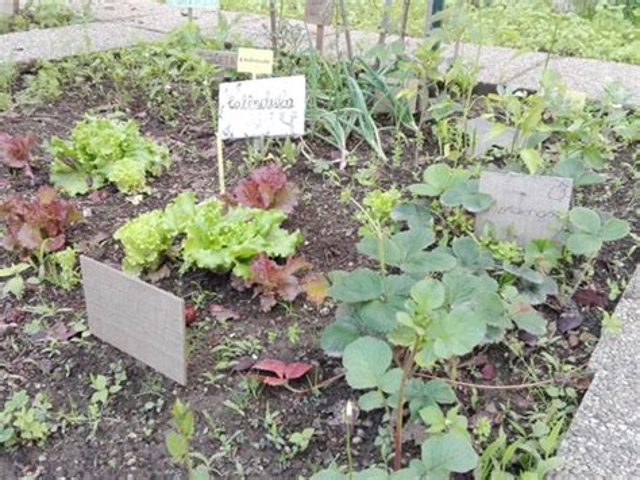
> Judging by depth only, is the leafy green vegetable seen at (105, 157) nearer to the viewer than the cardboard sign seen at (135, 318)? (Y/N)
N.
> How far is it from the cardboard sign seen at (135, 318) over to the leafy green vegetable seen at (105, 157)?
0.64 m.
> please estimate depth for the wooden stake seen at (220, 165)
2.19 m.
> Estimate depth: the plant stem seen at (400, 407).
1.54 m.
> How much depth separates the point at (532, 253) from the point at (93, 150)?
0.39 m.
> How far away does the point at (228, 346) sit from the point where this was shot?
1.81 m.
